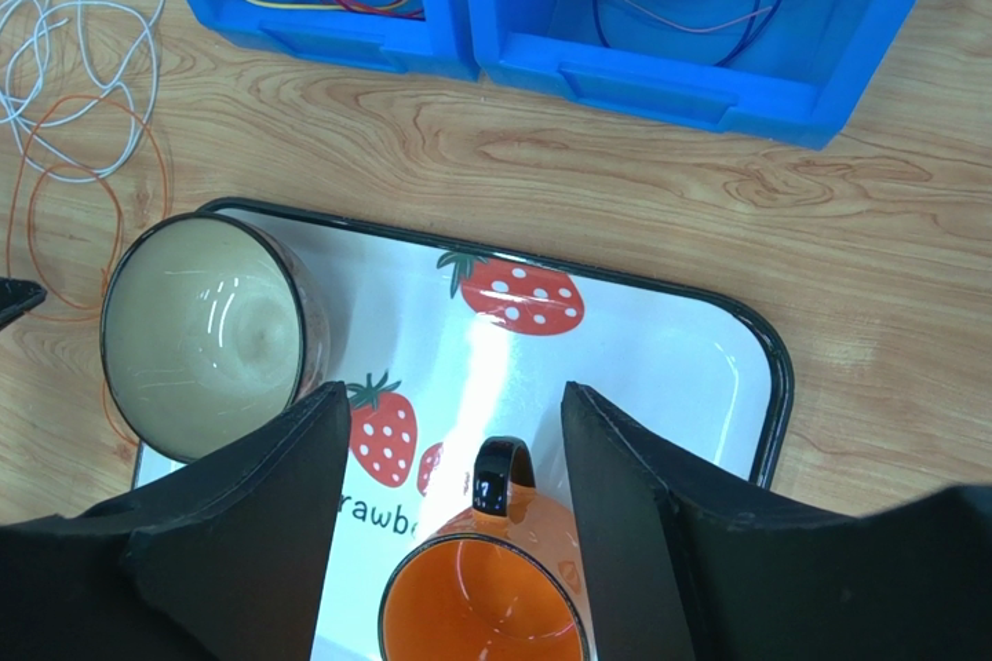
After mirroring the image left-to-right, is the blue bin at pixel (x=783, y=95) on the left or right side? Answer: left
Does the right half of the photo contain less or more of the blue bin at pixel (x=783, y=95) than the left half? Answer: more
